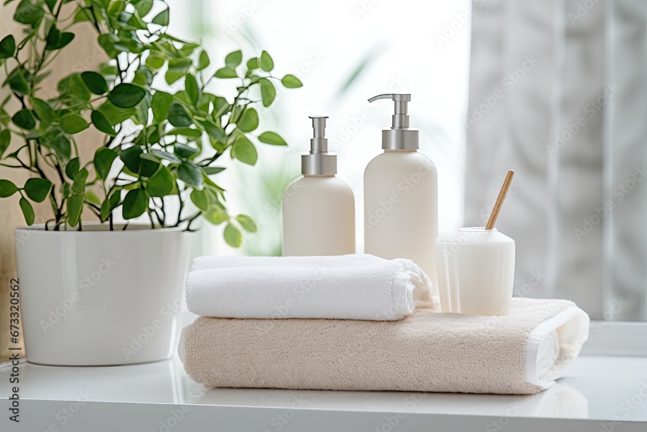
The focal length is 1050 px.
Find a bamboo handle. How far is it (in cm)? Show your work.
Pixel: (499, 200)
Edges: (488, 228), (512, 170)
Size in the image = sqrt((512 - 488)**2 + (228 - 170)**2) = 63 px
True size ~ 5.7 cm
Depth = focal length * true size / size in the image = 1050 * 5.7 / 63 = 95.0 cm
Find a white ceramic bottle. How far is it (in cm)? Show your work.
Pixel: (401, 197)
Edges: (393, 94), (434, 292)
Size in the image = sqrt((434 - 393)**2 + (292 - 94)**2) = 202 px
True size ~ 19.2 cm
Depth = focal length * true size / size in the image = 1050 * 19.2 / 202 = 99.8 cm
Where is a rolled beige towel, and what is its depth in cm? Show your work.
Pixel: (393, 350)
Edges: (182, 357), (580, 347)
Size in the image = sqrt((580 - 182)**2 + (357 - 347)**2) = 398 px
True size ~ 33.4 cm
Depth = focal length * true size / size in the image = 1050 * 33.4 / 398 = 88.1 cm
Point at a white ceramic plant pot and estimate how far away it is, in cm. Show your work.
Pixel: (101, 293)
Edges: (21, 303), (184, 282)
Size in the image = sqrt((184 - 21)**2 + (303 - 282)**2) = 164 px
True size ~ 15.8 cm
Depth = focal length * true size / size in the image = 1050 * 15.8 / 164 = 101.2 cm
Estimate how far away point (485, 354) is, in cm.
84.9
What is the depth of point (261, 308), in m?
0.898
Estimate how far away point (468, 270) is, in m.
0.933
